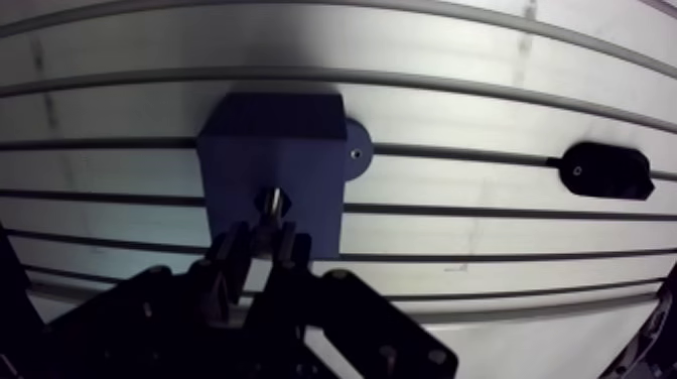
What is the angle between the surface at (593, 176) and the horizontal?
about 18°
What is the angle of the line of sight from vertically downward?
about 32°
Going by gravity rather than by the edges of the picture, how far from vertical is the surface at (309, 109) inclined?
about 1°
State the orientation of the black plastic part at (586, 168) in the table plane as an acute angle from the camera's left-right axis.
about 4°
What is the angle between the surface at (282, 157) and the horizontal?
about 6°
